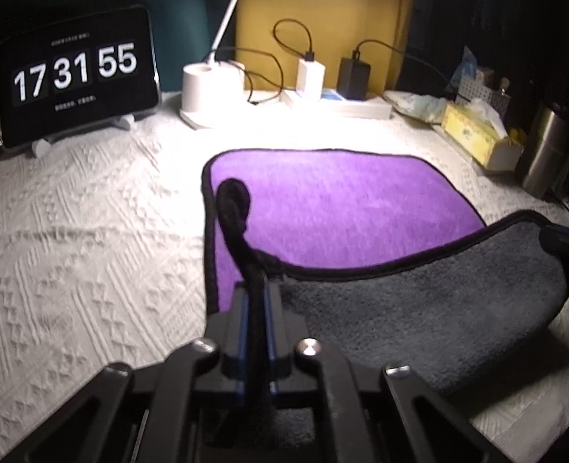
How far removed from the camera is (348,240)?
23.1cm

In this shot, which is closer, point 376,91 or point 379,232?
point 379,232

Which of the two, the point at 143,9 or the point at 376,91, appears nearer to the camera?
the point at 143,9

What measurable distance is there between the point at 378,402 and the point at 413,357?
71 millimetres

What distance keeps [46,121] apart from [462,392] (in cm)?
51.3

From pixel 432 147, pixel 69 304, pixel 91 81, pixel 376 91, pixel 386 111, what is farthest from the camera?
pixel 376 91

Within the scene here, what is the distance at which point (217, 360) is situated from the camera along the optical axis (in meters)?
0.073

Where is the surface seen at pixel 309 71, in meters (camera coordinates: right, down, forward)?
(0.043, -0.233, 0.370)

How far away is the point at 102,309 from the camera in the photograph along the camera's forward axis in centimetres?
15.6

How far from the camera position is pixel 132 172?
262 mm

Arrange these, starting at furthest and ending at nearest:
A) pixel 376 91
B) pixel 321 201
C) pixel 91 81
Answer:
pixel 376 91, pixel 91 81, pixel 321 201

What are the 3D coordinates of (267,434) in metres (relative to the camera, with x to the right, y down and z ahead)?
(-0.004, 0.078, 0.089)

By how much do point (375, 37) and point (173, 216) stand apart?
444 mm

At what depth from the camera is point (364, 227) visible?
9.61 inches

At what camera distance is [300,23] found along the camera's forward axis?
1.226 ft

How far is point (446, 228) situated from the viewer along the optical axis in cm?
25.8

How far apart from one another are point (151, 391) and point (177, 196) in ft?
0.685

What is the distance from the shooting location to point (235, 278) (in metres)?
0.190

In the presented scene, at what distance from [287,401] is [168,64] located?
1.568 feet

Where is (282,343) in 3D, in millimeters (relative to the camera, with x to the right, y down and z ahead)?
(0, 32, 78)

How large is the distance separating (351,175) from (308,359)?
0.845 ft

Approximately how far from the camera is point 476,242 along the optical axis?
182 millimetres
